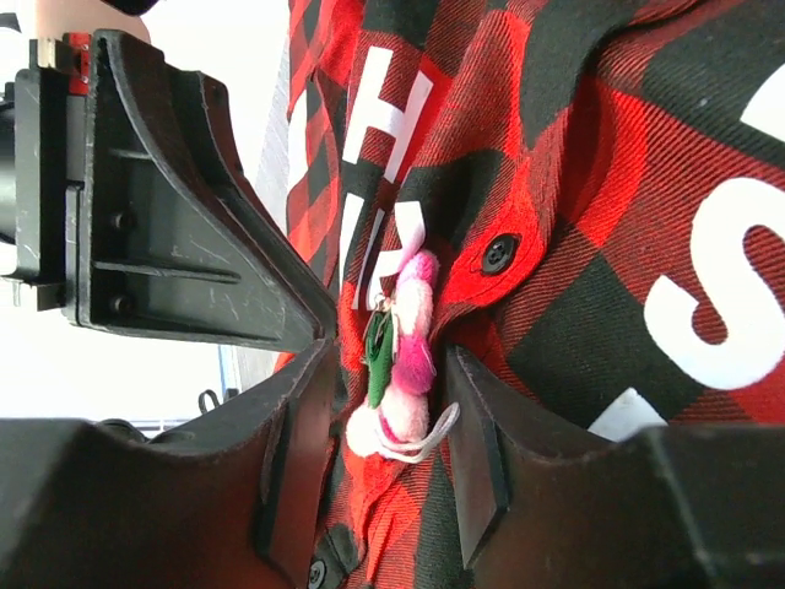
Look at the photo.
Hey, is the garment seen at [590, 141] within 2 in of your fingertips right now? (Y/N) N
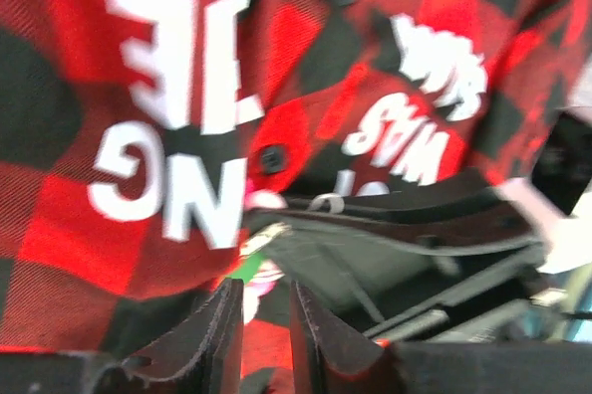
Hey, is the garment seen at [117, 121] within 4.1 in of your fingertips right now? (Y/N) Y
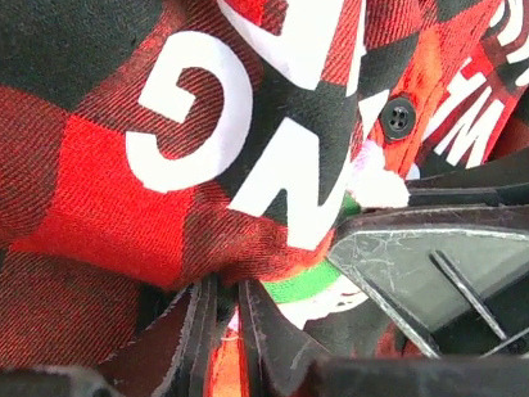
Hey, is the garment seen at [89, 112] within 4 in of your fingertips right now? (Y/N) Y
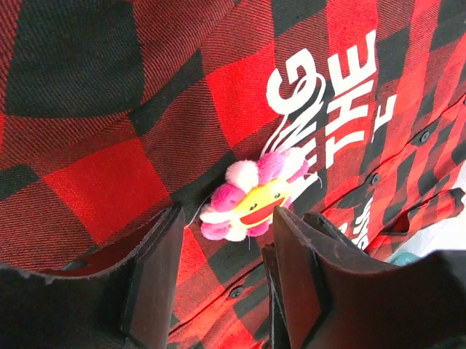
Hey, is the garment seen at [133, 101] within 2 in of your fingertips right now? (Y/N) N
